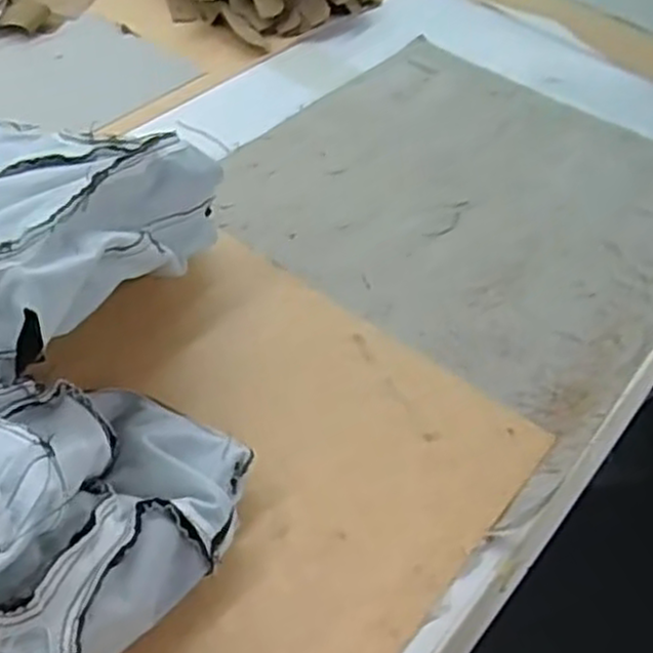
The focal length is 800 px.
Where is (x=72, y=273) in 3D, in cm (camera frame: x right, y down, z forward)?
(-12.1, -2.5, 37.1)

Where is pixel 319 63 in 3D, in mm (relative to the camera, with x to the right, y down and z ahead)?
(-8, -262, 802)

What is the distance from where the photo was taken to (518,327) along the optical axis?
58.9 centimetres

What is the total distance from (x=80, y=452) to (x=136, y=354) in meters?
0.169

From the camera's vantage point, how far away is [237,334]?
21.07 inches

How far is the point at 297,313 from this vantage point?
548mm

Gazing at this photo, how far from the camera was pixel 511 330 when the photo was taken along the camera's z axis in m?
0.586

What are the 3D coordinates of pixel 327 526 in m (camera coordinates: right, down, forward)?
(0.000, 0.112, 0.449)

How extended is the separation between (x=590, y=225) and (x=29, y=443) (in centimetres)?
49.8

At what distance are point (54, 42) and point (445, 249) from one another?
1.443 feet

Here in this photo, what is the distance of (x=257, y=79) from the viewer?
0.766 metres

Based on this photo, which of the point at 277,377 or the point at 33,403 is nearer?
the point at 33,403

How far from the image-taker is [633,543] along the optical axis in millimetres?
1307

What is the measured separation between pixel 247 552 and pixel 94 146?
0.973 feet

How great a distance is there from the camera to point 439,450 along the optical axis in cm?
49.6

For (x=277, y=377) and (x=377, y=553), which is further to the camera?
(x=277, y=377)

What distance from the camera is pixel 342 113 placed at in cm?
74.9

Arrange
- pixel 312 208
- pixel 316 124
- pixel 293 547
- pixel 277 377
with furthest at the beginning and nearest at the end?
pixel 316 124 → pixel 312 208 → pixel 277 377 → pixel 293 547

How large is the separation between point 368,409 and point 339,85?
390mm

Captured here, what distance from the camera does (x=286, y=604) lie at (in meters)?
0.413

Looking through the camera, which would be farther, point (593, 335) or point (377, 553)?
point (593, 335)

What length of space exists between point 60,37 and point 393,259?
0.422 meters

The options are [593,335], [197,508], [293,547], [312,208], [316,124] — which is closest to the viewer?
[197,508]
